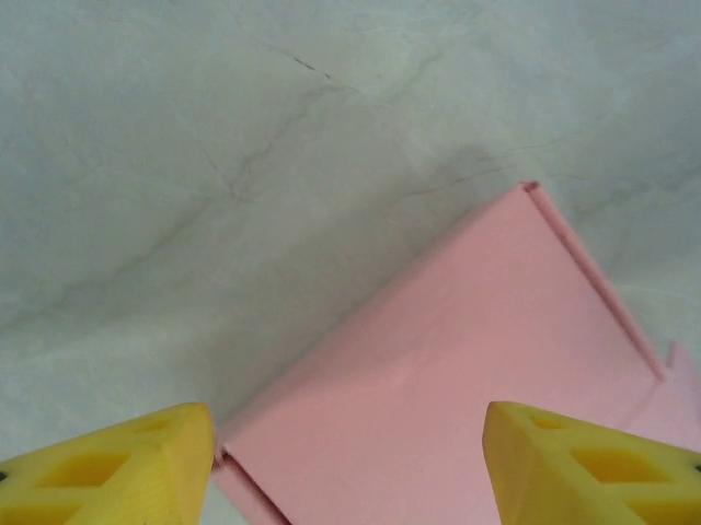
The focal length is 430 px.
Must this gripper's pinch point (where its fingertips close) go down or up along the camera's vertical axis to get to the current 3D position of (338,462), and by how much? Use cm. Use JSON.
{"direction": "down", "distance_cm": 2.8}

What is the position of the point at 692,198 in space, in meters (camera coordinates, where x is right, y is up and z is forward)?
(0.200, 0.038, 0.245)

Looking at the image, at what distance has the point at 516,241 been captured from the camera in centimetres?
16.2

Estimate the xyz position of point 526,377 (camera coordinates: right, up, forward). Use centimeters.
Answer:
(6.7, -4.2, 15.7)

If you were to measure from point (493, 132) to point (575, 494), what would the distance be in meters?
0.188

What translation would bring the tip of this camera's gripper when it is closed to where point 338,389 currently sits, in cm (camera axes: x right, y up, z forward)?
(-0.2, -0.6, 4.6)

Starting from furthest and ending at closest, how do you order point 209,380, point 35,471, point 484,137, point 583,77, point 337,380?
point 583,77 → point 484,137 → point 209,380 → point 337,380 → point 35,471

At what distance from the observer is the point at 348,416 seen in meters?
0.139

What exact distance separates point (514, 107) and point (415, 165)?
0.066m

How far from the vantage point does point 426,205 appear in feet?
0.655

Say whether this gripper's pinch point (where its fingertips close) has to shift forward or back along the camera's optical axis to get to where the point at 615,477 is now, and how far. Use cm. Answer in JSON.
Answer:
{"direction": "back", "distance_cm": 2.1}

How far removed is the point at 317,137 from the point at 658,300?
0.661ft

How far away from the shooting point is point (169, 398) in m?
0.163

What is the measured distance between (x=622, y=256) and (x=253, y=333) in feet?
0.640

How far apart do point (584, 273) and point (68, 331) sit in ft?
0.649

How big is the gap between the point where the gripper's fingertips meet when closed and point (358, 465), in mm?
55

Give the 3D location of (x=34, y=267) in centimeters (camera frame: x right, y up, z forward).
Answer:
(-11.3, -0.1, 15.6)

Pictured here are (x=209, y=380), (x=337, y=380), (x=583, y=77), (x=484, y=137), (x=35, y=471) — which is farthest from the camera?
(x=583, y=77)

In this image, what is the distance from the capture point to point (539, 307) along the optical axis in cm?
16.2

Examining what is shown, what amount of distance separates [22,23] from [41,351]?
0.125 meters

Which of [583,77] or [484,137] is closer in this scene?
[484,137]

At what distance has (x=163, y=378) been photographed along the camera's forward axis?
6.42 inches

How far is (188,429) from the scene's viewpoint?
0.080 meters

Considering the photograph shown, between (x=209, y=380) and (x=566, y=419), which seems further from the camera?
(x=209, y=380)

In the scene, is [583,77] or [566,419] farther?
[583,77]

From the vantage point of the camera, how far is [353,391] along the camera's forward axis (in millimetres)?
140

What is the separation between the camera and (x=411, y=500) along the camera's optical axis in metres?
0.142
